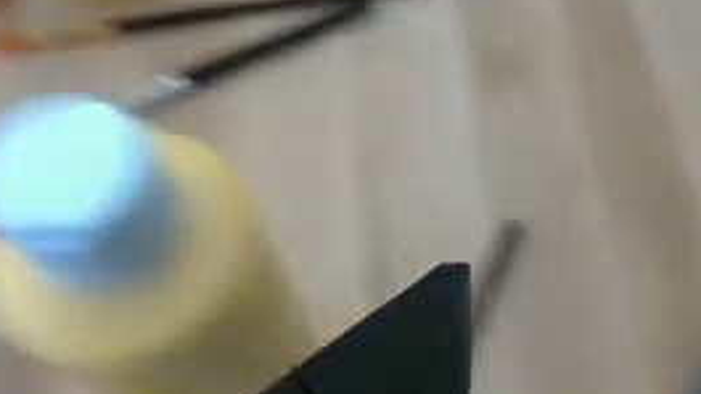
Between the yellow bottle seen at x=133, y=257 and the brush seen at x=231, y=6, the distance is 23.1 cm.
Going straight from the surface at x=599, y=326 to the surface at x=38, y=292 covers 18.7 cm.
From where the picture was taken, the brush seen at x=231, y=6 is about 37.0 cm away.
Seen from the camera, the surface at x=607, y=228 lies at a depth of 30.5 cm.
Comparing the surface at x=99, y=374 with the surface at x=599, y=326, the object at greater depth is the surface at x=599, y=326.
